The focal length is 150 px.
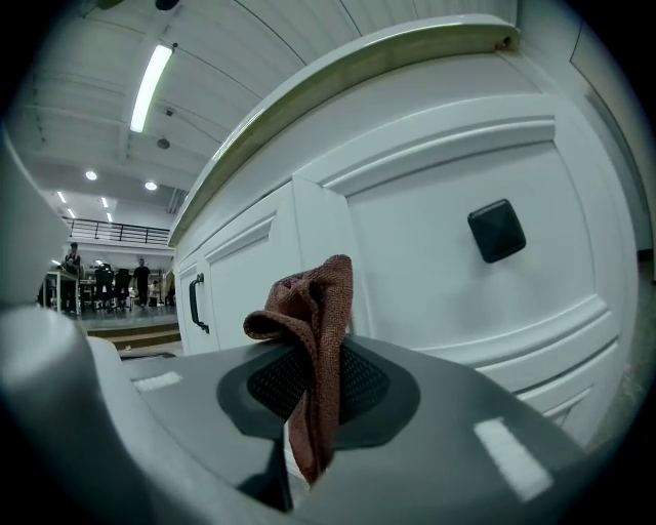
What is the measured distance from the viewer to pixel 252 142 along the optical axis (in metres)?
0.186

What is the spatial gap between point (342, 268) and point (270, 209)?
0.395 feet

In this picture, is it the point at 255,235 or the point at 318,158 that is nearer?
the point at 318,158

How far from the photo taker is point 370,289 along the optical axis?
11.1 centimetres

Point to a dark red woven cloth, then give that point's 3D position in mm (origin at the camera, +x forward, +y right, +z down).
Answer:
(311, 338), at (84, -9, 47)

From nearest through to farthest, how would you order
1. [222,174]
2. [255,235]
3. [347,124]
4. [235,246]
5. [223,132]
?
[347,124] < [255,235] < [235,246] < [222,174] < [223,132]

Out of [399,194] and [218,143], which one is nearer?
[399,194]

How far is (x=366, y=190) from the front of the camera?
0.115 m

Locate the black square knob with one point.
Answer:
(496, 230)

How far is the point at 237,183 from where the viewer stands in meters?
0.225

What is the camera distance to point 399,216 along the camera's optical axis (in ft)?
0.338

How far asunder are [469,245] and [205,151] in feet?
11.431

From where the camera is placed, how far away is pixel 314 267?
132mm

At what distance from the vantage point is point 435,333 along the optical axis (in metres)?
0.087

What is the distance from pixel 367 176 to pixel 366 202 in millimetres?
20

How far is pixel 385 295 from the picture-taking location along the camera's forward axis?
10.6cm

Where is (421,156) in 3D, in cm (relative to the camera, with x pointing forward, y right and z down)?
(8.9, 6.8, -7.2)

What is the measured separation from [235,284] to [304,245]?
0.491 ft

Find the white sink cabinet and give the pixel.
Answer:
(410, 256)

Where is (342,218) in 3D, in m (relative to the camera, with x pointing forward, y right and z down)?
(0.121, 0.013, -0.031)

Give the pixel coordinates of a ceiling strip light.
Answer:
[151, 86]
